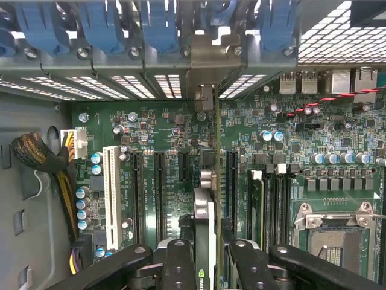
(1) Check whether the distance from the camera to the motherboard near x=168, y=145 is below 90 mm.
Solution: no
(2) Estimate how far from the lens the gpu near x=205, y=211 is. Give it in millimeters.
Solution: around 137 mm
(3) Depth reading at the point at x=105, y=211 (millimeters)?
Solution: around 207 mm
(4) depth of the point at x=190, y=56
Give it in millimeters.
Solution: around 94 mm
